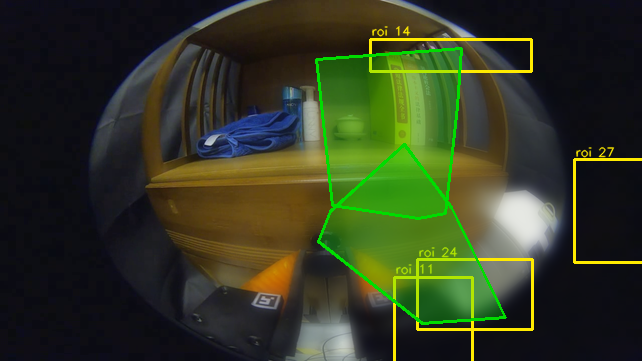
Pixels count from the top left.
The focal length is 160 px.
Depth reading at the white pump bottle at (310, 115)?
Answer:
Somewhere near 40.5cm.
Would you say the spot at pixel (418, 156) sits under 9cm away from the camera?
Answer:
No
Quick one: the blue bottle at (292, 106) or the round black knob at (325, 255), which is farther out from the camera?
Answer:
The blue bottle is deeper.
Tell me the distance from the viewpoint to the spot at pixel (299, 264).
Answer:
It's roughly 11.2cm from the lens.
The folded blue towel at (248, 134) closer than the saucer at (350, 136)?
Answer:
Yes
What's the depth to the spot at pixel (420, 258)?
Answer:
Close to 16.5cm.
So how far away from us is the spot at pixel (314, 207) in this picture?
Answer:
It's about 13.9cm away.
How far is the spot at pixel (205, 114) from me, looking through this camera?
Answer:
The camera is 27.3cm from the spot at pixel (205, 114).
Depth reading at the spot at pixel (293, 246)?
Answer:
About 15.4cm from the camera.
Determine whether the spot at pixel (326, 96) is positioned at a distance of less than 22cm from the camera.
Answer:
No
